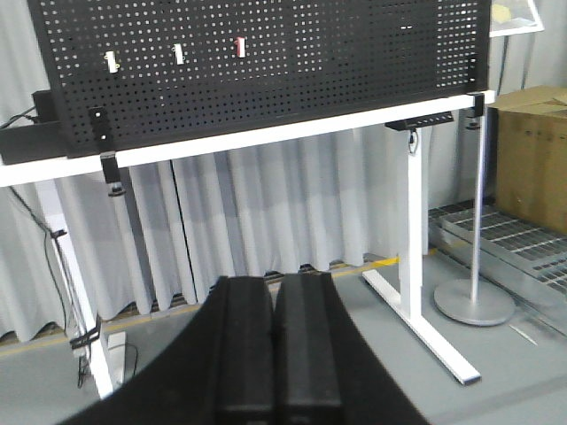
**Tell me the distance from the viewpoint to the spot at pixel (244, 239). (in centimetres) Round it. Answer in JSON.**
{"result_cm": 180}

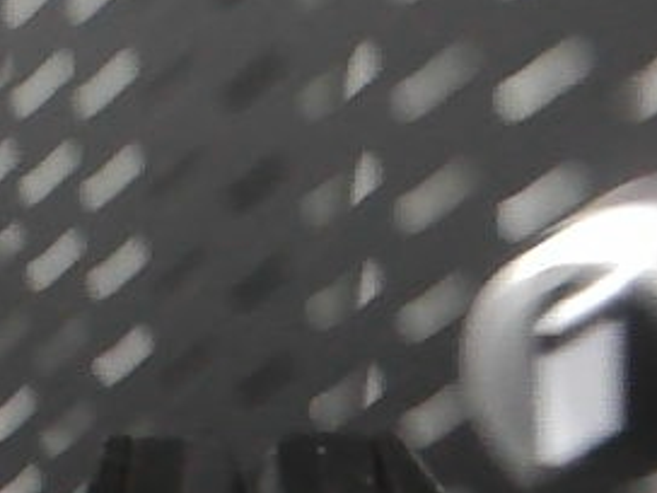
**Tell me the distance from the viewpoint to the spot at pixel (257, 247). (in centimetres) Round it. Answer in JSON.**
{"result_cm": 20}

